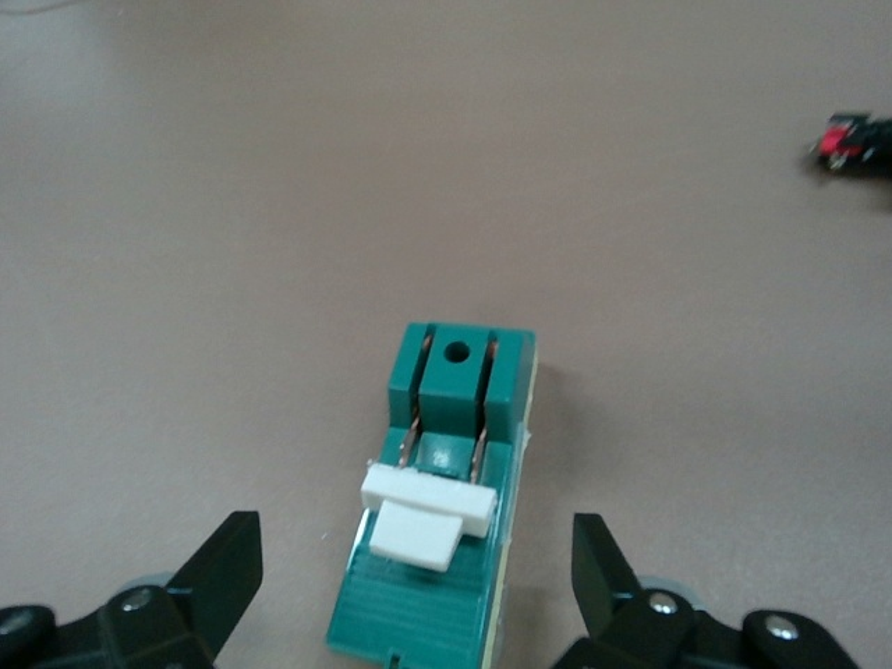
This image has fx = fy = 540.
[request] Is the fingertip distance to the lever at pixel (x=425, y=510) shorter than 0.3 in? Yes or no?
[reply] no
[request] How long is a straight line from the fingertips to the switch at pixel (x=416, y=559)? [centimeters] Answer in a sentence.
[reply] The distance from the fingertips to the switch at pixel (x=416, y=559) is 1.9 cm.
